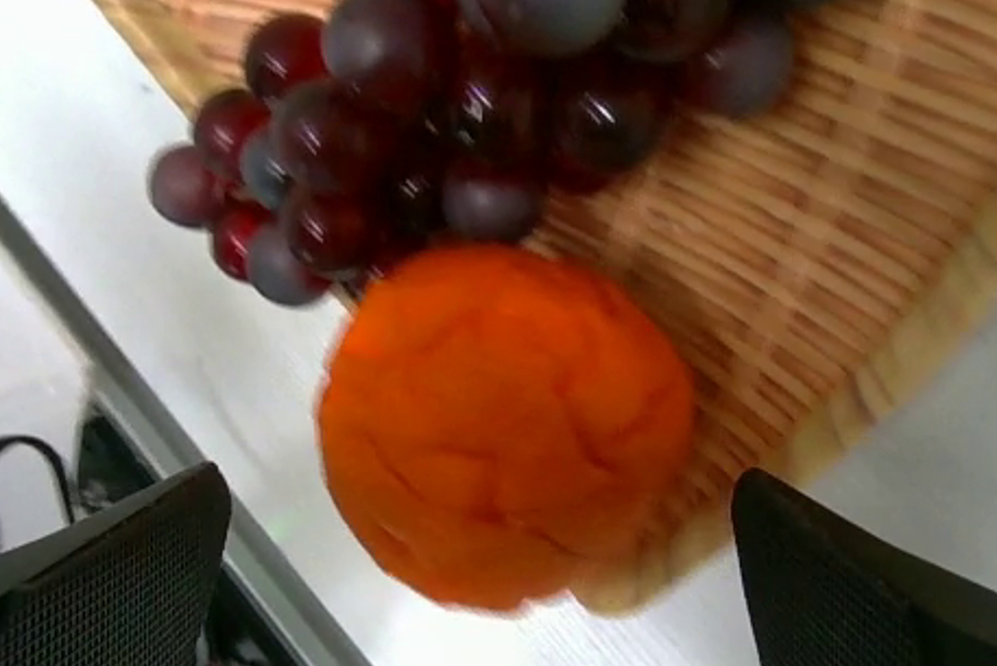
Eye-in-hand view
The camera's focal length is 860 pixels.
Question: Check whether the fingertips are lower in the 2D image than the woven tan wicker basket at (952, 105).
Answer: Yes.

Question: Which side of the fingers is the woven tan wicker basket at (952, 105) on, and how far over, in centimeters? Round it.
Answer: 7 centimeters to the right, roughly.

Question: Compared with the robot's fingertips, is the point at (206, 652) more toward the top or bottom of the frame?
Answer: The point at (206, 652) is nearer the bottom of the frame than the robot's fingertips.

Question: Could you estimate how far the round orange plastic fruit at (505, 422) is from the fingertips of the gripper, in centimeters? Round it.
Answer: Estimated at 2 centimeters.

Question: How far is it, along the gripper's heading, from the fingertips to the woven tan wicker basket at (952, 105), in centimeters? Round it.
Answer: Around 3 centimeters forward.

